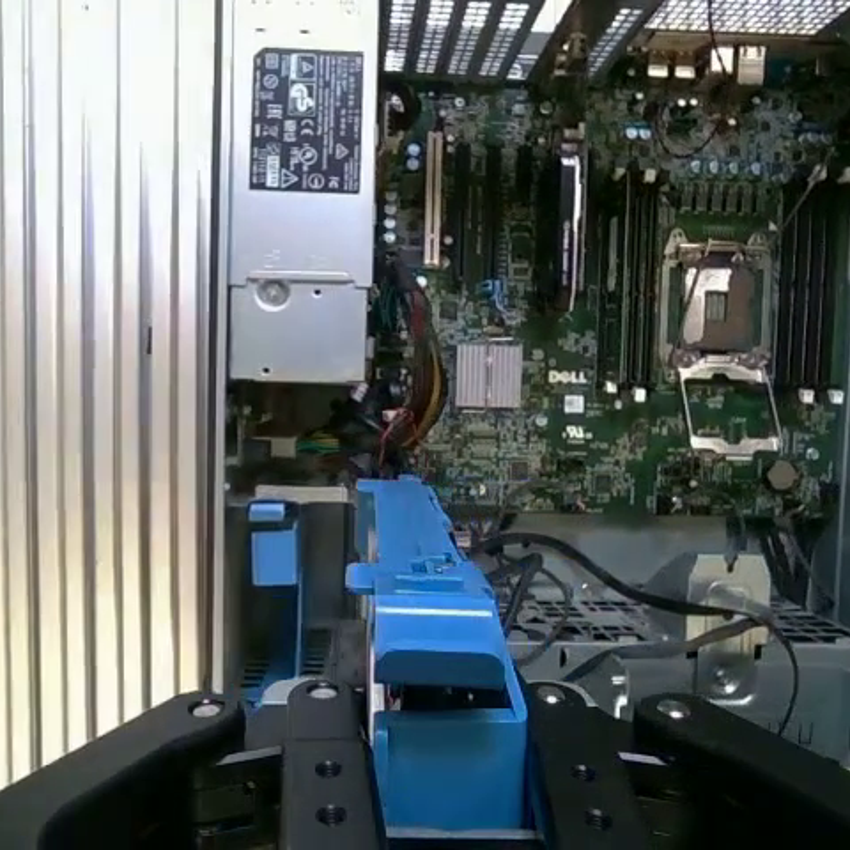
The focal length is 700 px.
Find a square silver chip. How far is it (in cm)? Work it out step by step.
Pixel: (489, 367)
Endpoints: (489, 342), (489, 408)
Span in the image = 408 − 342 = 66 px
Real span ≈ 4.4 cm
Distance from the camera = focal length × real span ÷ span in the image = 700 × 4.4 ÷ 66 = 46.7 cm
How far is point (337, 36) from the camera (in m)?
0.32
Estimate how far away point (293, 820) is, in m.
0.08
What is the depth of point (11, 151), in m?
0.48
